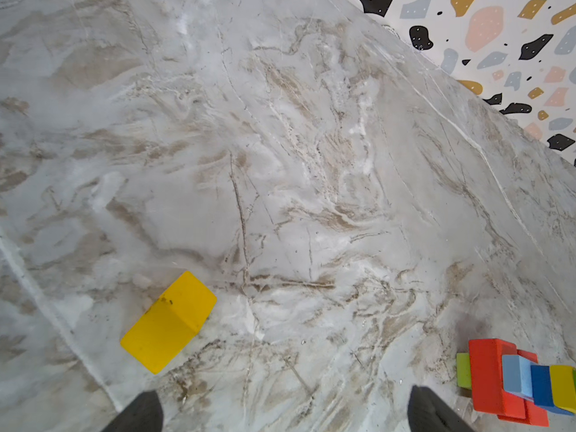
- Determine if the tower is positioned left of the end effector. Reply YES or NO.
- NO.
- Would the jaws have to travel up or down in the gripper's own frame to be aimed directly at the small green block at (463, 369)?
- The gripper should go down.
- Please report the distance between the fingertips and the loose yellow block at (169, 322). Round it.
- The gap is 4 inches.
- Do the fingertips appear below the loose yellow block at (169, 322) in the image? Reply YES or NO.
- YES.
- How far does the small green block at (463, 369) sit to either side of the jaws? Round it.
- Just about 7 inches right.
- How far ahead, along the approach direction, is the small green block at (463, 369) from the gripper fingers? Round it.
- 6 inches or so.
